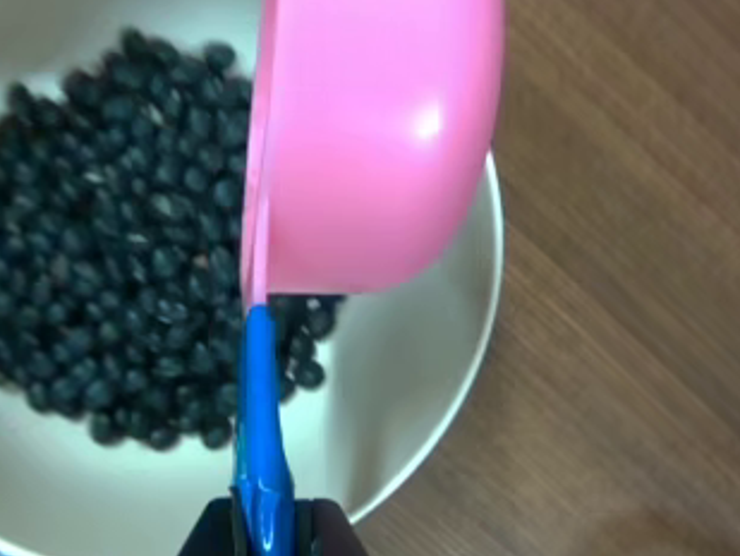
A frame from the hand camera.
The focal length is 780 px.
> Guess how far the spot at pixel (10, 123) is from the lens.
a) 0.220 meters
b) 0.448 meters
a
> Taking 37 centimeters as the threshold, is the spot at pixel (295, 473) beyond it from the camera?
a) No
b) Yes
a
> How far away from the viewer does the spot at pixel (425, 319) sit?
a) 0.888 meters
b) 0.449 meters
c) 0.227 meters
c
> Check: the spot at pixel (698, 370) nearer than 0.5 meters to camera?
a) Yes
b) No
a
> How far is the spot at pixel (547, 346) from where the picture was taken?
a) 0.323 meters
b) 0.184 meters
a
